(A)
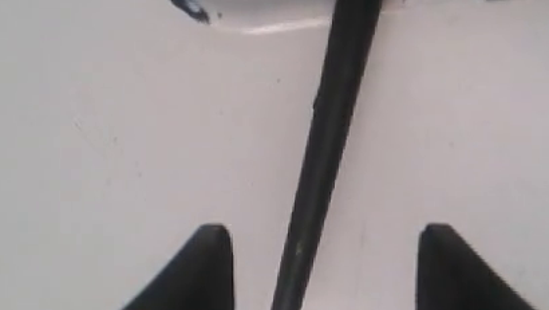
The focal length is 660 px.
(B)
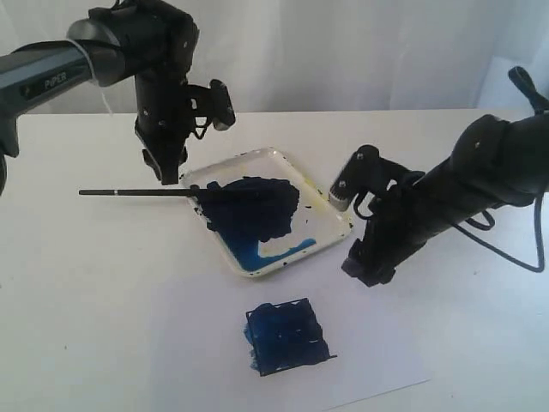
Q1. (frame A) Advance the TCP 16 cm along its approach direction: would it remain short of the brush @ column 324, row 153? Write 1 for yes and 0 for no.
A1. 0

